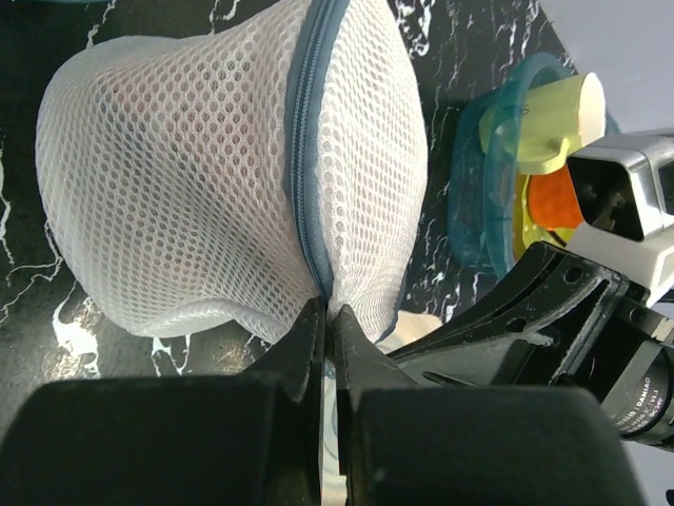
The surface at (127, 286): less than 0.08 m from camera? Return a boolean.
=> false
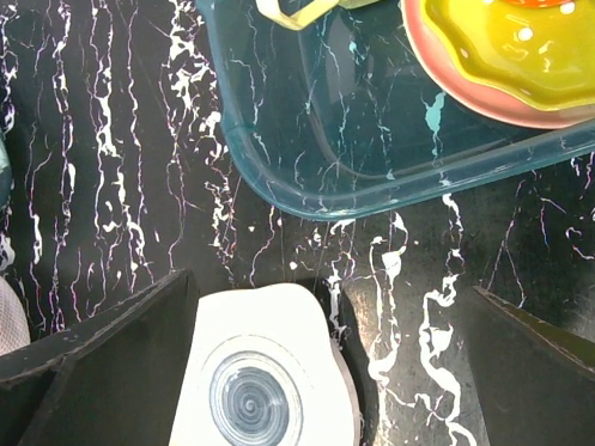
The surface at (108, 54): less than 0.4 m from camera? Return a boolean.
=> false
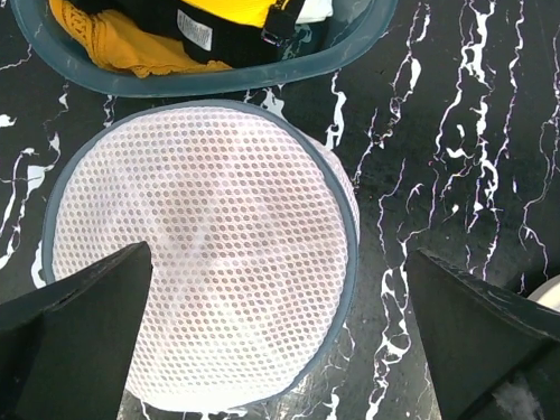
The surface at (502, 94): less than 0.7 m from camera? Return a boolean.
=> true
